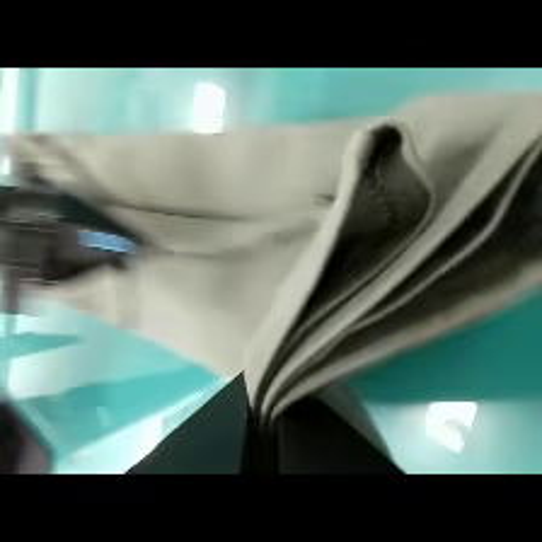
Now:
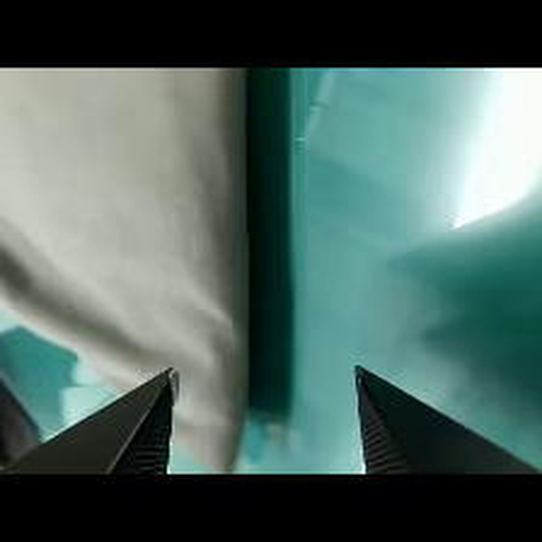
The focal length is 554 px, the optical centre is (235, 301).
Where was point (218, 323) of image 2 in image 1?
[211, 278]
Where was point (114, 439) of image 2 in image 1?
on the gripper
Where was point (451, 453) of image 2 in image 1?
on the gripper
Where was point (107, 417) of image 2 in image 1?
on the gripper
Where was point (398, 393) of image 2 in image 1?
on the gripper
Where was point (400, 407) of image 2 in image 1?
on the gripper
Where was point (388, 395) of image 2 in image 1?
on the gripper
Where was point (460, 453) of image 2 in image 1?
on the gripper
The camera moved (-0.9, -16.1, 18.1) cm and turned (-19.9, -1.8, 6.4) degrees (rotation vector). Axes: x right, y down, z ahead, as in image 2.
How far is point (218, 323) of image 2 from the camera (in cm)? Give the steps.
In image 1: (211, 278)
Lens distortion: small
Without the rotation = (211, 278) rotated by (19.9, 1.8, -6.4) degrees = (213, 77)
Disparity in y = 77 - 323 = -246 px
Pixels from centre = 77 - 301 = -224 px
Depth = (focal length × move down - pixels from centre × move ahead) / disparity = (554 × (-16.1) - (-224) × 18.1) / (-246) = (-8919.4 - (-4054.4)) / (-246) = -4865 / (-246) = 19.8 cm
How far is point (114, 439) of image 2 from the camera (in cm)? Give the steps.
In image 1: it moves with the camera, so can't triangulate
Depth ≈ 12.1 cm
